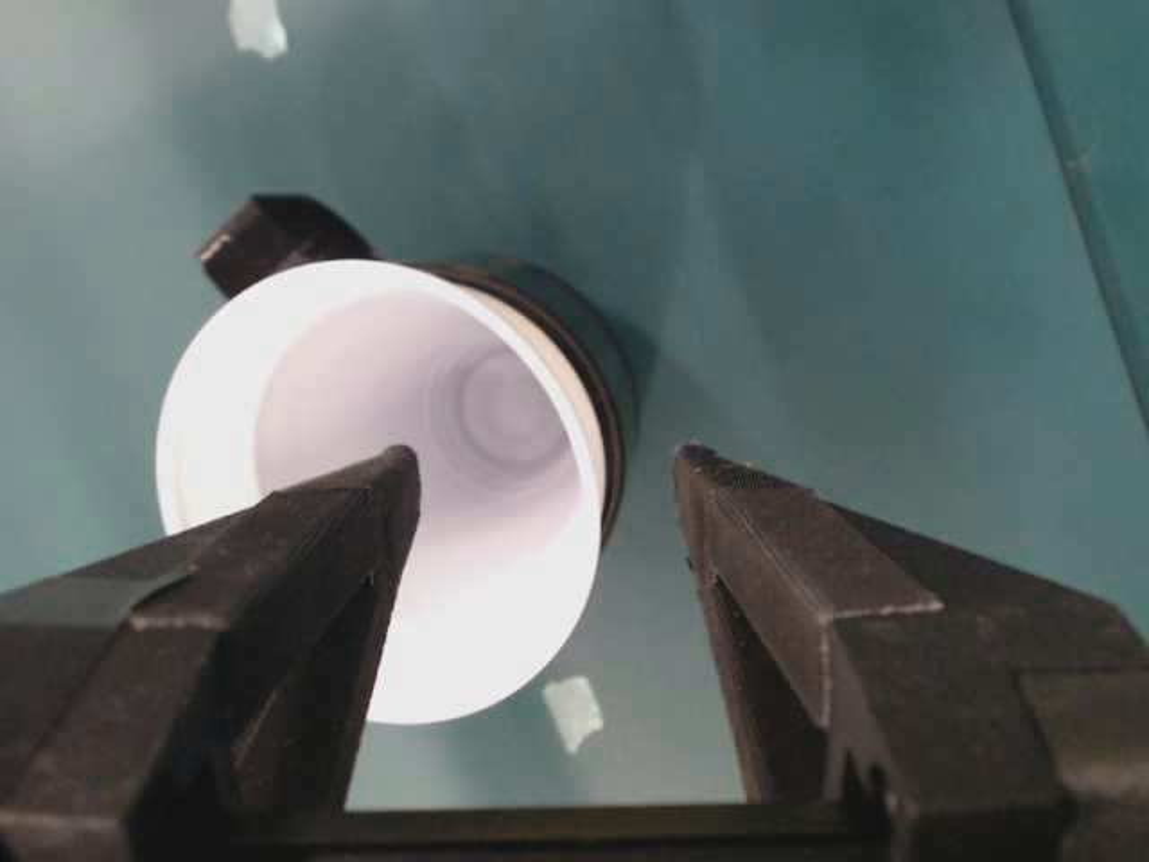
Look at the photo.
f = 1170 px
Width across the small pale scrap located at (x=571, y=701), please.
about 1.2 cm

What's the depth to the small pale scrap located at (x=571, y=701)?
about 29.5 cm

